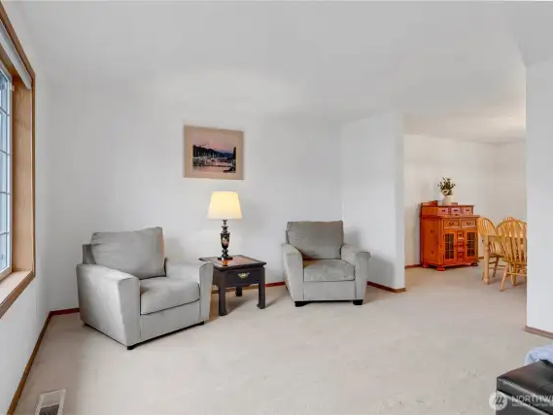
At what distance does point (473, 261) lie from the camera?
6426 mm

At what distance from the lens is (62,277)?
12.2 feet

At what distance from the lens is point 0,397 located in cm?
172

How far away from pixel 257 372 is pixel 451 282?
12.2ft

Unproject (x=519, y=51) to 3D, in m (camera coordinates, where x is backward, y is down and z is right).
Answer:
(-2.90, -1.17, 1.81)

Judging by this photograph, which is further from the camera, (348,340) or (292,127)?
(292,127)

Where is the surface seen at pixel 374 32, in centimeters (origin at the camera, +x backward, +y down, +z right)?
(-255, -116, 65)

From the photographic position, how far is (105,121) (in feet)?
12.9

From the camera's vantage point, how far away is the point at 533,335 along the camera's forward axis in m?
3.11

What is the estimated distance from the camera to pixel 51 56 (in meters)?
2.90

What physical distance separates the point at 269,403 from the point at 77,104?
3.34 metres

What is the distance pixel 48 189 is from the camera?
11.8ft

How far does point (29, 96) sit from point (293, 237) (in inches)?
116

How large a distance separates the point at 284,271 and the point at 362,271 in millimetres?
983

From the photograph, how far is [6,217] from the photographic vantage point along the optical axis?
2.40 metres

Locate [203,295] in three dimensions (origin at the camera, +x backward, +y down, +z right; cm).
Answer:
(-333, 77, -64)

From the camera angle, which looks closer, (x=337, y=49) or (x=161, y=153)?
(x=337, y=49)

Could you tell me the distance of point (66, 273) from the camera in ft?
12.2

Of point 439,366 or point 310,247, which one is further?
point 310,247

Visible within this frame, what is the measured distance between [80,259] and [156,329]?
1402mm

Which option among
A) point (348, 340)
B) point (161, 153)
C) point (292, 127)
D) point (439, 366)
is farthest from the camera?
point (292, 127)

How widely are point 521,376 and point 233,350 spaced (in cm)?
182

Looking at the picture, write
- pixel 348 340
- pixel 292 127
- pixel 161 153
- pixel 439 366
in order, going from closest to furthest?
pixel 439 366 → pixel 348 340 → pixel 161 153 → pixel 292 127
